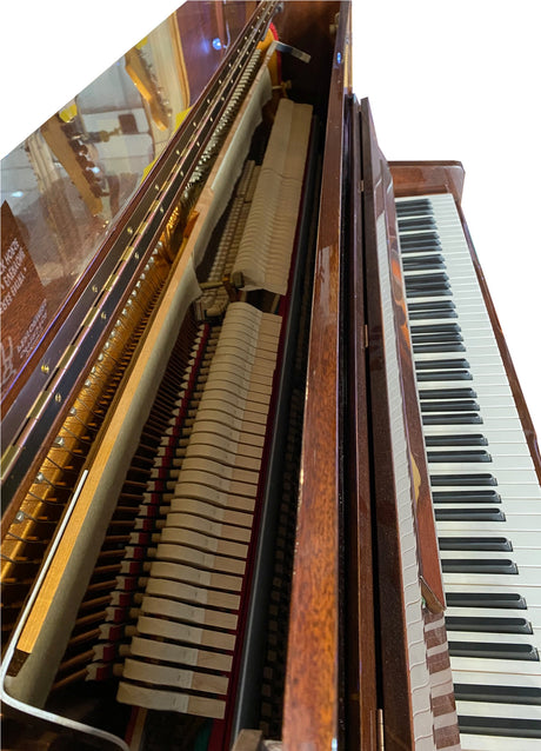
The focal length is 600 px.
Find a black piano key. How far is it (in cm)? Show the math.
Location: (493, 650)
Opposite edges: (449, 648), (536, 652)
Span in pixels = √((536 - 449)² + (652 - 648)²) = 87 px
Physical span ≈ 9.2 cm
Distance from the camera = focal length × physical span / span in pixels = 600 × 9.2 / 87 = 63.4 cm
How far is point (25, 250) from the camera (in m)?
0.57
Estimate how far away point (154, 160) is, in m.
0.68
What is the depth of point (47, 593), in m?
0.45
